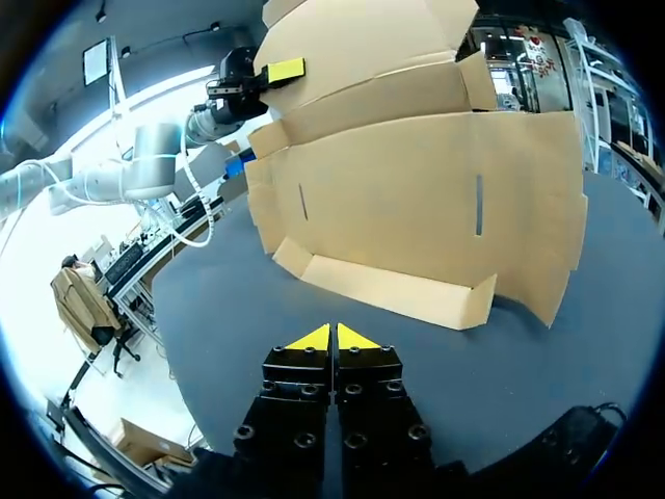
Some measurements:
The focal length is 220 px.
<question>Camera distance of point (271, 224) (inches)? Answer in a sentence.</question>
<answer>In camera coordinates, point (271, 224) has a depth of 11.4 in.</answer>
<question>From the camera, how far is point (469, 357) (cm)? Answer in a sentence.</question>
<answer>Point (469, 357) has a depth from the camera of 12.2 cm.</answer>
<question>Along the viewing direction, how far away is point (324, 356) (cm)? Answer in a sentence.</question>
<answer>Seen from the camera, point (324, 356) lies at a depth of 8.2 cm.</answer>
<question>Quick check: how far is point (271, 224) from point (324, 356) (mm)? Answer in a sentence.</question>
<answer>Taking depth into account, point (271, 224) and point (324, 356) are 236 mm apart.</answer>
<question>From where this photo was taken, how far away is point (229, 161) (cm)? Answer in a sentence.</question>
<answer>In this image, the depth of point (229, 161) is roughly 202.7 cm.</answer>
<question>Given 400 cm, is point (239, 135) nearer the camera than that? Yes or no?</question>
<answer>Yes</answer>
